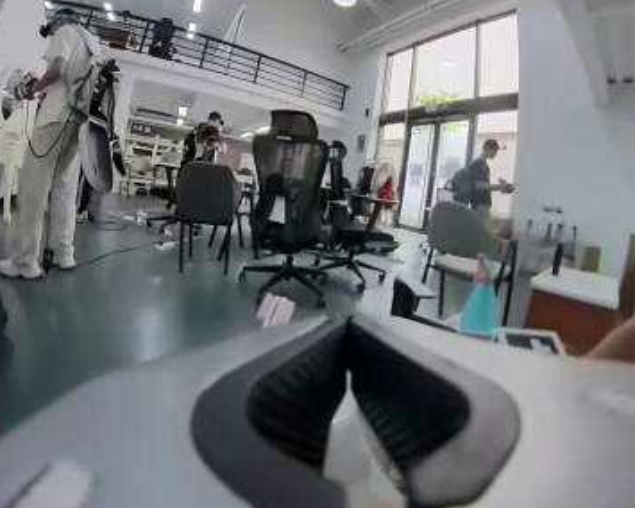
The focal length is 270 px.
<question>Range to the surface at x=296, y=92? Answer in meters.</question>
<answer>5.69m.</answer>
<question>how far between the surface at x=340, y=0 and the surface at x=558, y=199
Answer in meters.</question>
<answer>5.56m.</answer>
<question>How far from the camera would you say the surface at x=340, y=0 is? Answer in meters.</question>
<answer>3.99m.</answer>
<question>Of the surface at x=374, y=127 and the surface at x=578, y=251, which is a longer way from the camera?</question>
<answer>The surface at x=374, y=127.</answer>
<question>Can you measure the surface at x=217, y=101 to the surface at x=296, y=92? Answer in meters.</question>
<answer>1.89m.</answer>
